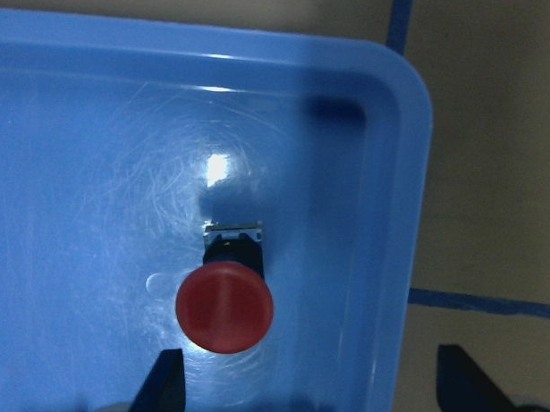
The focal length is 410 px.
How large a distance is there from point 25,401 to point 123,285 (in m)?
0.100

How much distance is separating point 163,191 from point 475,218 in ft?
0.568

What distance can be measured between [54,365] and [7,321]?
3.8 centimetres

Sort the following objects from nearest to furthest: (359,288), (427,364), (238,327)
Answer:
1. (238,327)
2. (359,288)
3. (427,364)

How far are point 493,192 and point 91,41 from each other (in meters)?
0.216

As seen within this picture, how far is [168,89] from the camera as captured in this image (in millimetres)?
215

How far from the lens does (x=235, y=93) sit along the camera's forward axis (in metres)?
0.215

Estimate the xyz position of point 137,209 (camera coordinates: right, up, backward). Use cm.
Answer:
(-7.6, -0.2, -22.8)

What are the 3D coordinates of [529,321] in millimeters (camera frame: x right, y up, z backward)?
(151, -69, -245)

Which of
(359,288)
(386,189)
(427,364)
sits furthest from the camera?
(427,364)

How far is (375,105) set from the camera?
20.6cm

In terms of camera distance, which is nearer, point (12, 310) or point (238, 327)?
point (238, 327)

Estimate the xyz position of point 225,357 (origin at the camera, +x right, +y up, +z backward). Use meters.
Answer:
(-0.029, -0.090, -0.247)

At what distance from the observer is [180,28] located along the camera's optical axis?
182 mm

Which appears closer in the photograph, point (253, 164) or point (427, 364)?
point (253, 164)

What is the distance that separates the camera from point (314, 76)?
198 millimetres

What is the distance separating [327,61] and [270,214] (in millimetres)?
86

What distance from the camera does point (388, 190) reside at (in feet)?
0.669

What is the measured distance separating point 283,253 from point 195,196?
58mm

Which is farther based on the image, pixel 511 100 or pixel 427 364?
pixel 427 364

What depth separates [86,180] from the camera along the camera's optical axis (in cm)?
22.4

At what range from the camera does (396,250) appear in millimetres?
205

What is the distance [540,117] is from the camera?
0.721 feet
